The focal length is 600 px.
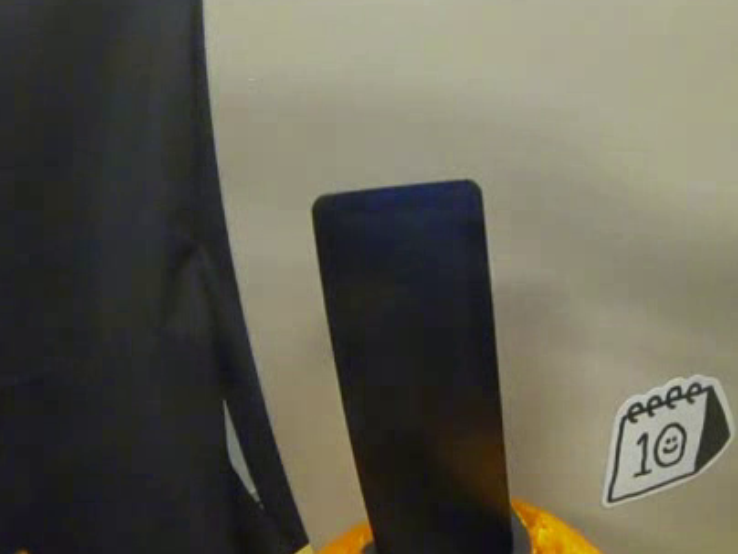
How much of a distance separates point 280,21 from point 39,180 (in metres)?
0.342

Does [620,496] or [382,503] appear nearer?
[382,503]

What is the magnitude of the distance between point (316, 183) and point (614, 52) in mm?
88

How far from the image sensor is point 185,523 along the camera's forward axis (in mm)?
389

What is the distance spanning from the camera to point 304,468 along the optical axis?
14.0 centimetres

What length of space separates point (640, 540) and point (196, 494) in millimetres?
341

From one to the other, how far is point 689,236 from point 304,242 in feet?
0.326

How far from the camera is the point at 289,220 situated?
132 mm

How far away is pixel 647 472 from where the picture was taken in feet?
0.485

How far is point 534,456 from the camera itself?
151 millimetres

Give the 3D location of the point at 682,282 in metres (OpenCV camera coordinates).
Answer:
(0.082, 0.002, 0.137)

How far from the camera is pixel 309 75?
0.130m

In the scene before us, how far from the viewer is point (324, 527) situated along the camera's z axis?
0.142 meters

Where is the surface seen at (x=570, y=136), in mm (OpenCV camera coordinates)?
(51, -41, 137)

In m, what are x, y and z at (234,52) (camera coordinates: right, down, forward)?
(-0.033, -0.059, 0.126)

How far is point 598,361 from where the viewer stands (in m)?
0.144

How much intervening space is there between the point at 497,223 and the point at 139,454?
0.358 m

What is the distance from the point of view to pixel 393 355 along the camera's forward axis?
114 mm

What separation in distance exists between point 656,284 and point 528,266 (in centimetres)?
3.5

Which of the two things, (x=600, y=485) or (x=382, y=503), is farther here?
(x=600, y=485)
